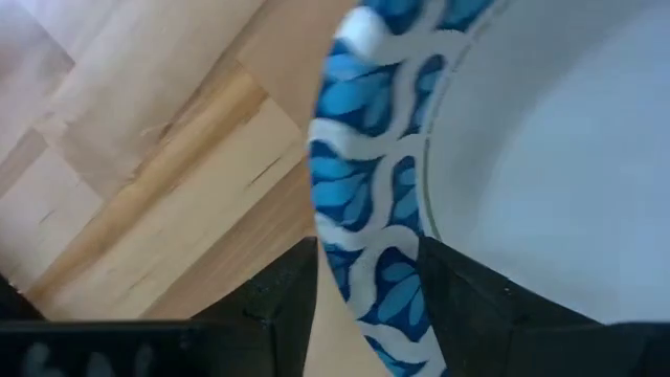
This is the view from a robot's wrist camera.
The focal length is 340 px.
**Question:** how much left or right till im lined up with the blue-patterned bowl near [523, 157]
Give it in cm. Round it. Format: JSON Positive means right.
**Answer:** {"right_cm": 5}

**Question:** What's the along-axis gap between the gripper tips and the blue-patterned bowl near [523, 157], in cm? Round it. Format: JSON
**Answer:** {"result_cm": 1}

